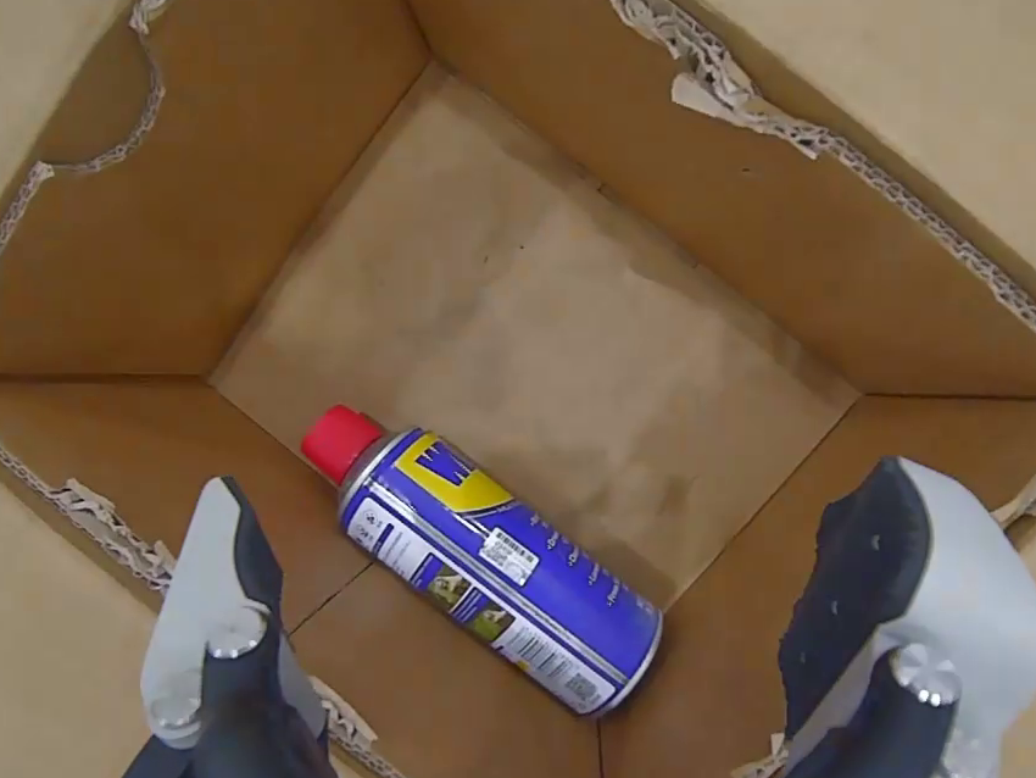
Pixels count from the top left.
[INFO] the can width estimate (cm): 6.3
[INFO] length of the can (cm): 19.6
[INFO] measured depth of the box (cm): 15.2
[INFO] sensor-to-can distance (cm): 26.5
